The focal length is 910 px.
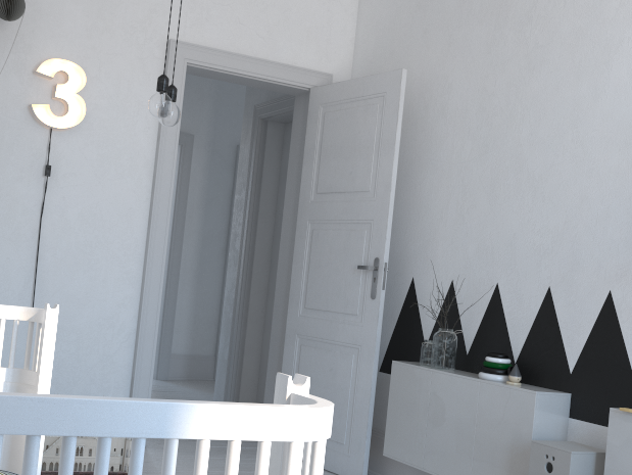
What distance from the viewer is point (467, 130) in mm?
4375

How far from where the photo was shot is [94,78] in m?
4.62

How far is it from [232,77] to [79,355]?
175cm

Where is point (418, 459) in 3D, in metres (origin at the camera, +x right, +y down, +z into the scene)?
(0.46, 1.00, 4.11)

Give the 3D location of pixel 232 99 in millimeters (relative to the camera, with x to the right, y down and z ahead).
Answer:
(-771, -1266, 8299)

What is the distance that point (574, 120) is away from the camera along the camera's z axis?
378 centimetres

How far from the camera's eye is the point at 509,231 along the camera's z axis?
159 inches

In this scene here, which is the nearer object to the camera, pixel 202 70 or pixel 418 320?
pixel 418 320

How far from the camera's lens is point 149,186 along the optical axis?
15.7 ft

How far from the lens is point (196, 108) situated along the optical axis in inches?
315

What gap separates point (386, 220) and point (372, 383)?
0.81 meters

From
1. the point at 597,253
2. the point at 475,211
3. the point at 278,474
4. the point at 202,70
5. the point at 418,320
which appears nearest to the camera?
the point at 278,474

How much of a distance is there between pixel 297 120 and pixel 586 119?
79.4 inches

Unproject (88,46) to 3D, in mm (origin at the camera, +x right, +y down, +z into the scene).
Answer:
(-1176, -987, 4610)

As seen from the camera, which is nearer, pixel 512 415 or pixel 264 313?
pixel 512 415

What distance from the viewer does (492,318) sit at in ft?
13.3

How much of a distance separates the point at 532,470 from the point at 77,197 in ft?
8.44

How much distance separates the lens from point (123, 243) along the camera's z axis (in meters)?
4.70

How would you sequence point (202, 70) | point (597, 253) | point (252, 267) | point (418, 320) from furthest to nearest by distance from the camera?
point (252, 267) > point (202, 70) > point (418, 320) > point (597, 253)

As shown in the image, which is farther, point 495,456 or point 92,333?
point 92,333

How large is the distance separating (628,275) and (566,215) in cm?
41

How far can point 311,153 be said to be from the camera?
510cm

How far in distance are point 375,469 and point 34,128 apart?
8.04 feet
